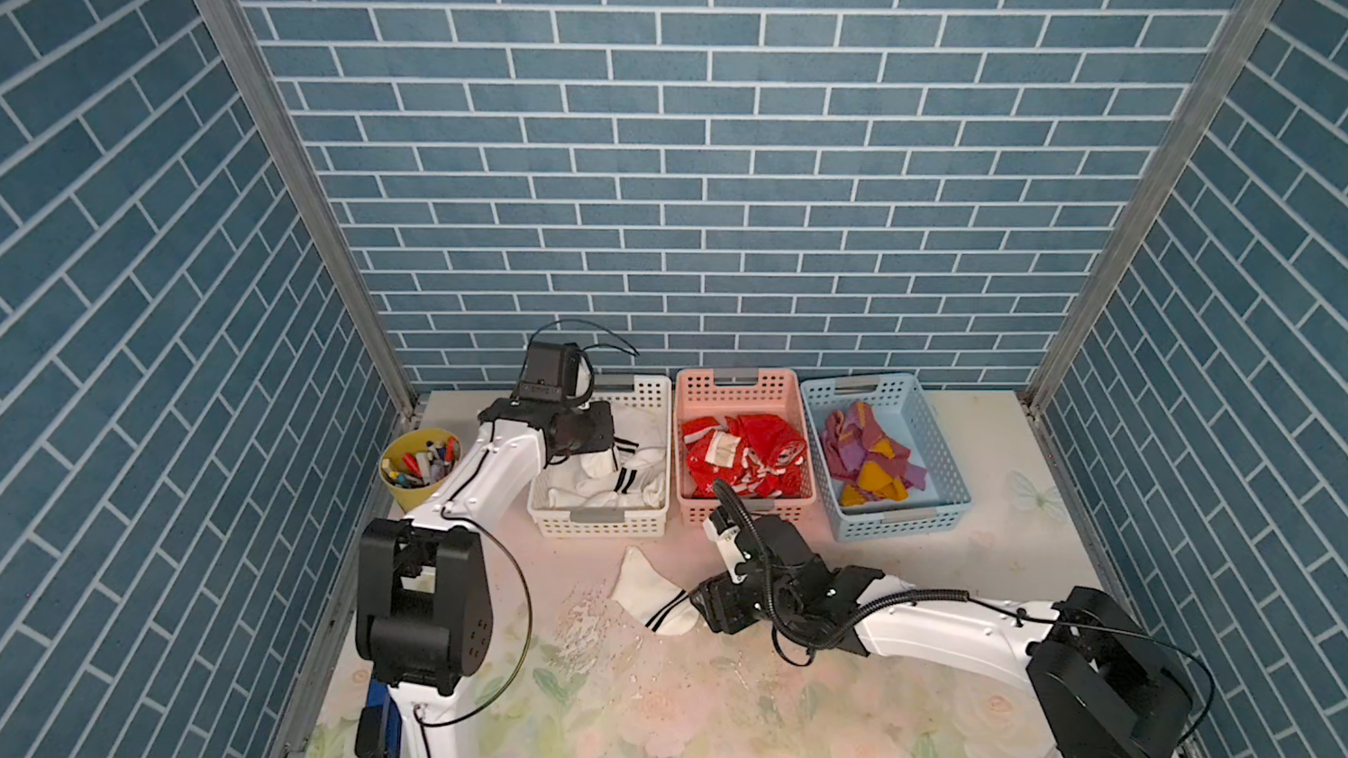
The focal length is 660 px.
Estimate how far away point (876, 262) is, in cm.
105.2
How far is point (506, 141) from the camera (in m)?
0.903
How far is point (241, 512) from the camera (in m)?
0.821
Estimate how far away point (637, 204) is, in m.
0.972
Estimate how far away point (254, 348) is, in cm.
84.8
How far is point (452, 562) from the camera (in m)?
0.519
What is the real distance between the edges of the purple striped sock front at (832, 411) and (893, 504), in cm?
17.8
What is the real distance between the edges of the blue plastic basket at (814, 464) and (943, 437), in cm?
23.9
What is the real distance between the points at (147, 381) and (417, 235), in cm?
44.4
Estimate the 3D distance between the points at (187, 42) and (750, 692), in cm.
101.9
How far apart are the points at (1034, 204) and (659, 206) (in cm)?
55.3
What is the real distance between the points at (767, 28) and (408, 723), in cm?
84.7
